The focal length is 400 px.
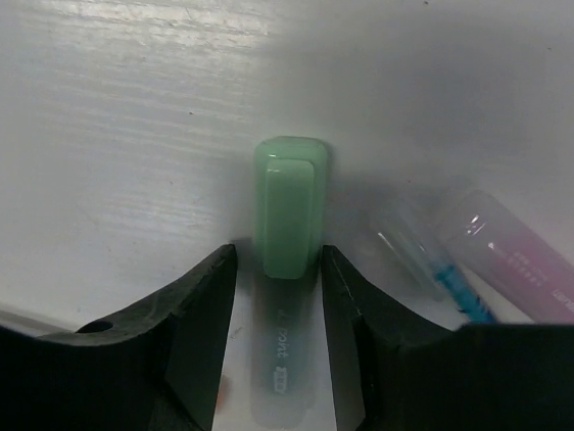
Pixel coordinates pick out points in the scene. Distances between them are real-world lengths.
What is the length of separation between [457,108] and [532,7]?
3.6cm

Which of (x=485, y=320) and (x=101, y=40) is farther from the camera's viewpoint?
(x=485, y=320)

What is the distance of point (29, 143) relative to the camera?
5.48 inches

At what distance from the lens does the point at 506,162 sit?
0.134 m

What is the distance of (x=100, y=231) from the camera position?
150 millimetres

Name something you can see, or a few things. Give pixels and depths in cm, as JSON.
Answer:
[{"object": "green marker", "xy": [289, 207], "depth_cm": 13.0}, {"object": "purple marker", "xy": [530, 270], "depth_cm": 14.7}]

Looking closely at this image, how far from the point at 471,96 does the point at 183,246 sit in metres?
0.113

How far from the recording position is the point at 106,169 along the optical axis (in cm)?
14.1

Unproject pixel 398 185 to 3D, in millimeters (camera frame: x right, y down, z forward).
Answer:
(39, -10, 138)

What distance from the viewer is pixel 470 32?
0.394ft

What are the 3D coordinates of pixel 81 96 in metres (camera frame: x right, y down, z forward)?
(-0.069, -0.040, 0.133)

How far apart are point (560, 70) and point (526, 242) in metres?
0.059

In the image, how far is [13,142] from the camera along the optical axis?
0.139 meters

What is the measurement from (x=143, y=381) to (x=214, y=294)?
5.1 cm

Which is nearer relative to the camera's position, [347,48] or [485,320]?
[347,48]

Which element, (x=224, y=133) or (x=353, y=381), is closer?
(x=353, y=381)

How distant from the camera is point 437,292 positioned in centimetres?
15.2

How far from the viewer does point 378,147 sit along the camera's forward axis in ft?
0.440
